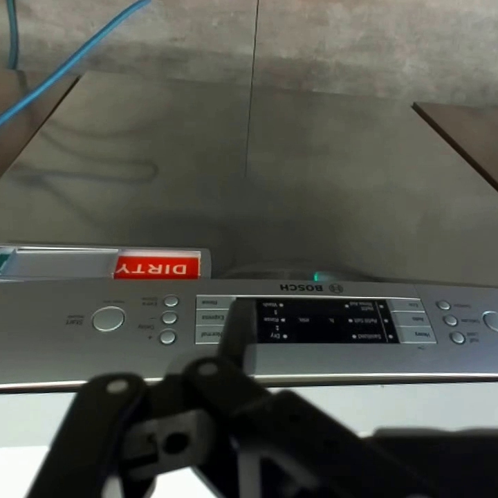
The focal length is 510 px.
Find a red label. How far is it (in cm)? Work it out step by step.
Location: (137, 267)
Opposite edges: (115, 267), (199, 267)
Size in the image = 199 - 115 = 84 px
True size ~ 6.6 cm
Distance from the camera = focal length * true size / size in the image = 510 * 6.6 / 84 = 40.1 cm
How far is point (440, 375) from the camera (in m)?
0.358
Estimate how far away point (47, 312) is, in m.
0.355
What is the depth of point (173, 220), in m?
0.487
